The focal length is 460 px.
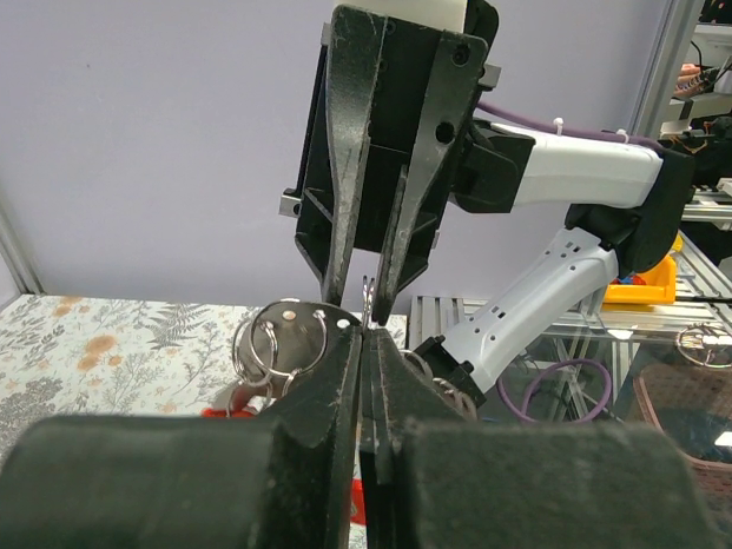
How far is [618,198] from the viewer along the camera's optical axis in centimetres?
41.8

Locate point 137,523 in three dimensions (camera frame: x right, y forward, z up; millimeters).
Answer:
(-15, 29, -16)

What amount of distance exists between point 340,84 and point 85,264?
2.793ft

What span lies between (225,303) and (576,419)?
623mm

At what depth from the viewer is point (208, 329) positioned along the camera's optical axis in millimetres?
750

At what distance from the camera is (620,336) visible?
2.371 feet

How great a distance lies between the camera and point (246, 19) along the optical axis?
609 millimetres

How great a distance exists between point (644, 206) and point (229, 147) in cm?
56.5

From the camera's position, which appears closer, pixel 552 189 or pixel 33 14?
pixel 552 189

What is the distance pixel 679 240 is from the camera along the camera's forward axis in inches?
37.53

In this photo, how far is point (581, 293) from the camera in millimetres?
468

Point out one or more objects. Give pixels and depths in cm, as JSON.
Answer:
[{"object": "round metal tag", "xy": [301, 335], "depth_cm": 14.7}]

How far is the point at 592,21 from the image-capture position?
1.855ft

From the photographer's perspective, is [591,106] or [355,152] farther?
[591,106]

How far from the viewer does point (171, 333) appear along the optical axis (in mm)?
743

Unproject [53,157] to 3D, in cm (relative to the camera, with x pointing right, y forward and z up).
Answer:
(-50.8, 74.6, 19.1)

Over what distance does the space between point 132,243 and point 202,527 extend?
891 millimetres

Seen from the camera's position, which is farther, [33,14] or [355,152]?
[33,14]
